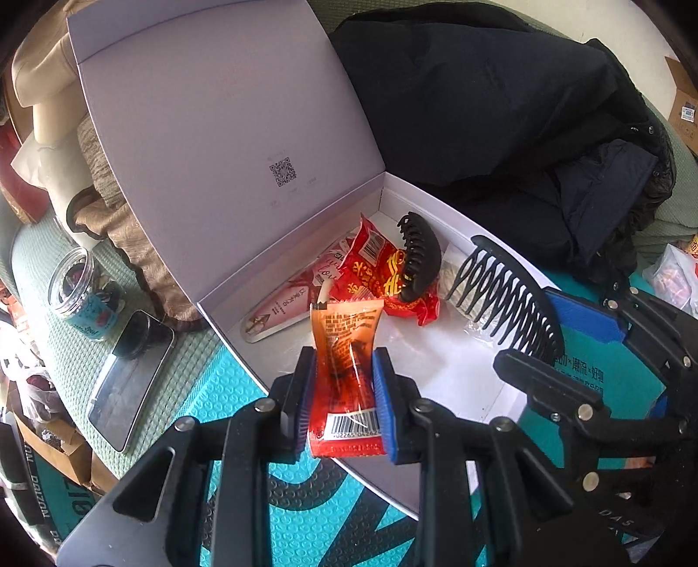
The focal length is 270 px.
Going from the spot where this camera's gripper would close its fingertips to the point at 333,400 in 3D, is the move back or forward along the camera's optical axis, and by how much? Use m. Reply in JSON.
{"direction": "back", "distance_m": 0.021}

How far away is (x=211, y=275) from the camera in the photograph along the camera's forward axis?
0.580ft

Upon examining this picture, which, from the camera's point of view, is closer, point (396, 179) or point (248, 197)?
point (248, 197)

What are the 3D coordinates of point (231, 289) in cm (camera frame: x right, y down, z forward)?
(-8.6, 0.6, 19.3)

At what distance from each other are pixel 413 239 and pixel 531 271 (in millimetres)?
119

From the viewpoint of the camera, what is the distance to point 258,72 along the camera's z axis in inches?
6.25

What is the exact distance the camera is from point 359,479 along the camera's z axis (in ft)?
0.39

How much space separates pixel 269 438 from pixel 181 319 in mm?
202

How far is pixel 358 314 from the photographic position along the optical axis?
0.13 meters

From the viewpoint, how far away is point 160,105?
0.12 m

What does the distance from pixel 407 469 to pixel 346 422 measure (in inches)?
4.49

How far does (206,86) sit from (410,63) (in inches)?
6.63

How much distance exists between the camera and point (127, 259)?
0.735 ft

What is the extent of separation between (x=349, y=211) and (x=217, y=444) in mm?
229

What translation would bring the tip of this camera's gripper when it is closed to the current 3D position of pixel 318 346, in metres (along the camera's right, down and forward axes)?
(-0.012, -0.004, -0.006)

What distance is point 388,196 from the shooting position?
0.28 m

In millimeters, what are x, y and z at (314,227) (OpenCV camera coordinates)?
(-26, -47, 229)

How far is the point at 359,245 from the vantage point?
0.732 feet

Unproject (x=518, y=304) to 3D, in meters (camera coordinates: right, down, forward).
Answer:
(0.091, 0.012, 0.118)

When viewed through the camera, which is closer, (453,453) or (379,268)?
(453,453)

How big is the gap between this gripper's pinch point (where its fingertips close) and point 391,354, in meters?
0.10

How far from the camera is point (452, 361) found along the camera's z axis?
0.21 m

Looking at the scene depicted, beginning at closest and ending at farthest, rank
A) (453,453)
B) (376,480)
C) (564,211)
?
(453,453), (376,480), (564,211)

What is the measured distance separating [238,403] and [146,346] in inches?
4.55

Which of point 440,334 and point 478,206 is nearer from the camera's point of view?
point 440,334

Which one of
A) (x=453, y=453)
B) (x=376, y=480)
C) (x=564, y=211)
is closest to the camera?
(x=453, y=453)

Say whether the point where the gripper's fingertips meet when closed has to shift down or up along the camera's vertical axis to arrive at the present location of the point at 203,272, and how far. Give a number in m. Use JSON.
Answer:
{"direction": "up", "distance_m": 0.041}
